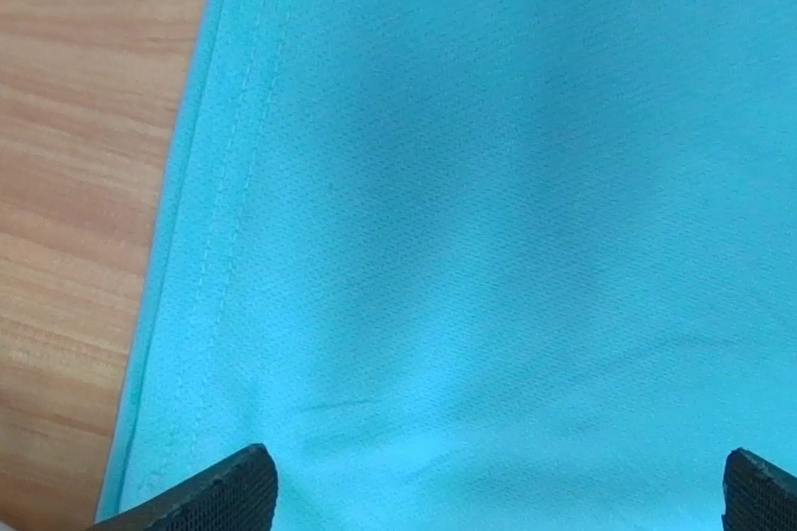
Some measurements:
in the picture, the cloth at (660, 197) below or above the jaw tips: Above.
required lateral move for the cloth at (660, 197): Right.
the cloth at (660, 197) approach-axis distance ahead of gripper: 0.076 metres.
